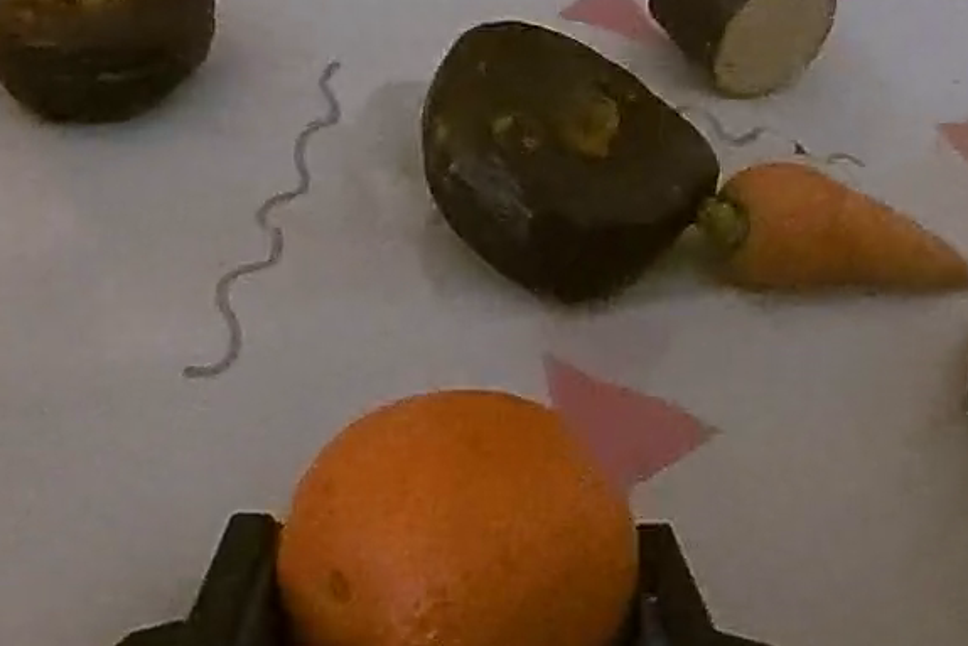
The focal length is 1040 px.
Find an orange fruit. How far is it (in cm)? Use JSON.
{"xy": [457, 559], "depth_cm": 9.6}
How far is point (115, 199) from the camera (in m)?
0.166
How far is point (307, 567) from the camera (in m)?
0.101
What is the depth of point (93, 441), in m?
0.131
